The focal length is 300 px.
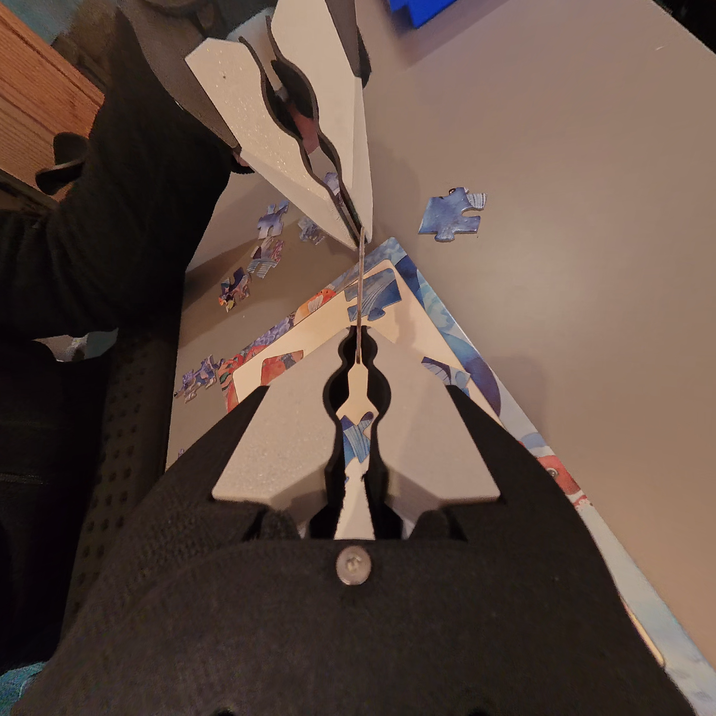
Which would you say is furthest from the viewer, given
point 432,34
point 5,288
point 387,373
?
point 432,34

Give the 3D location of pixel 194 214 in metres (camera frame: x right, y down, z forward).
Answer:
(-0.160, -0.140, 0.294)

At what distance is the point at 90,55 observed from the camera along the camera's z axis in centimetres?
241.4

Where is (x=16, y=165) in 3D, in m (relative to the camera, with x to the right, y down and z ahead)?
(-0.628, -0.355, 0.552)

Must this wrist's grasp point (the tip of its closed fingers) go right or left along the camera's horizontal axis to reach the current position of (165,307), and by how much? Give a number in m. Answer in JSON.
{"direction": "left", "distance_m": 0.236}

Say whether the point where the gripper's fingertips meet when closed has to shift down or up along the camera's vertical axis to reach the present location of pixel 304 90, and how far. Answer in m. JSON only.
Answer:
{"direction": "up", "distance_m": 0.107}

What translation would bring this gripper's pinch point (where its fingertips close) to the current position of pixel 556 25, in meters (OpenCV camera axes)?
(0.163, -0.258, 0.095)

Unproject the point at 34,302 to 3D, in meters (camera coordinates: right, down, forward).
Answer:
(-0.315, -0.053, 0.292)

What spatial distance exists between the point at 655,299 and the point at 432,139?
0.220 meters

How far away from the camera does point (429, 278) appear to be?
9.11 inches

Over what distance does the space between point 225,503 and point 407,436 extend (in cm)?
4.4

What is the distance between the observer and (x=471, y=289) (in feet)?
0.703

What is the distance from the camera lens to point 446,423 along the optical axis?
3.22 inches

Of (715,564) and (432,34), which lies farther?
(432,34)

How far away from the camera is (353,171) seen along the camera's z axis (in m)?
0.134

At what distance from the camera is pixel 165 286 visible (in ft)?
1.123

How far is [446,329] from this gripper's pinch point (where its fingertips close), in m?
0.088

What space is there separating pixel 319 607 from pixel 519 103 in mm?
340

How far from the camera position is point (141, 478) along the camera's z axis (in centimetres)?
29.0

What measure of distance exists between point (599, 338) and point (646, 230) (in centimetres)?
7.2

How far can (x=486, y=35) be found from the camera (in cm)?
28.0

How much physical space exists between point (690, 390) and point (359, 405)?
0.182m

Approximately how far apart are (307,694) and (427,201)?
0.938ft

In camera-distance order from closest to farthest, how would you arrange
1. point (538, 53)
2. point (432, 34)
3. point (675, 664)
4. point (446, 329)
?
1. point (675, 664)
2. point (446, 329)
3. point (538, 53)
4. point (432, 34)

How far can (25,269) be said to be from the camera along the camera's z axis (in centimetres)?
27.8

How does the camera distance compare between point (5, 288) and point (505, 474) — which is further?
point (5, 288)

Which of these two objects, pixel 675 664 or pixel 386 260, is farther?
pixel 386 260
